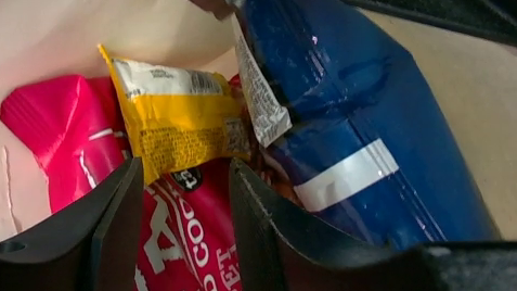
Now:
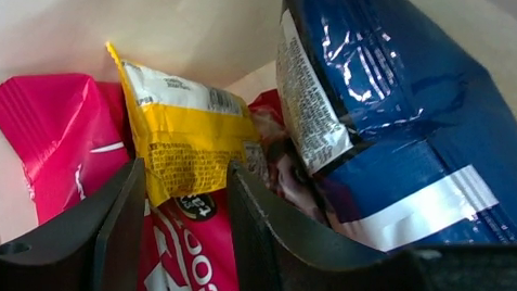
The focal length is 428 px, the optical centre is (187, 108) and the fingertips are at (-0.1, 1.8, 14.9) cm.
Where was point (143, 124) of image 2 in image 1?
[133, 115]
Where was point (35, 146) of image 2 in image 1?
[44, 141]
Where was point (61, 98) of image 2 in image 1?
[59, 98]
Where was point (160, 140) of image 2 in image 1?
[149, 127]
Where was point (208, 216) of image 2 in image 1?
[196, 186]
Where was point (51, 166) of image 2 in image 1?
[59, 156]
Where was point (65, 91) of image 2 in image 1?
[62, 92]
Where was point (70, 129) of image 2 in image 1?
[71, 123]
